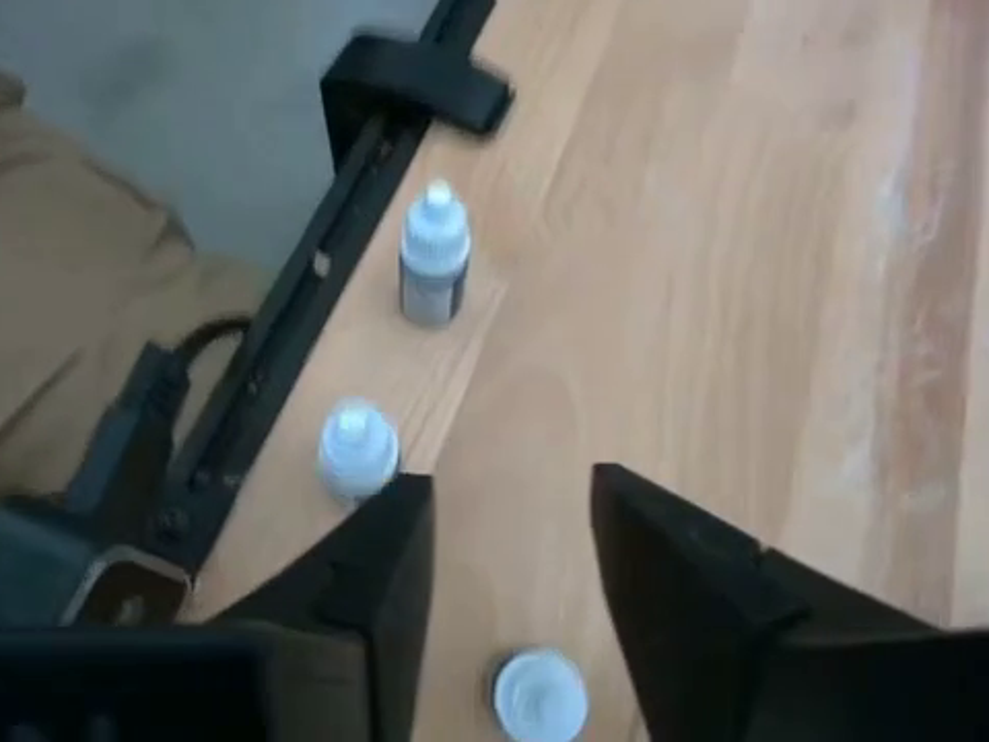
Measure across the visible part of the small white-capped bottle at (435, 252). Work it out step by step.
True size ≈ 1.7 cm
Endpoints: (400, 248), (468, 257)
Size in pixels = sqrt((468 - 400)^2 + (257 - 248)^2) = 69 px
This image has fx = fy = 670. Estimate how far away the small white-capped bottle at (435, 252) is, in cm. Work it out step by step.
Depth = focal length * true size / size in pixels = 670 * 1.7 / 69 = 16.5 cm
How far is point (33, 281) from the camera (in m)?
0.402
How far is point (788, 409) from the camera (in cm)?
19.2
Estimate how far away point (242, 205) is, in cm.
111.9
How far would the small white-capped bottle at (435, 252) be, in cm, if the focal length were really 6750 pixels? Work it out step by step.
Depth = focal length * true size / size in pixels = 6750 * 1.7 / 69 = 166.3 cm
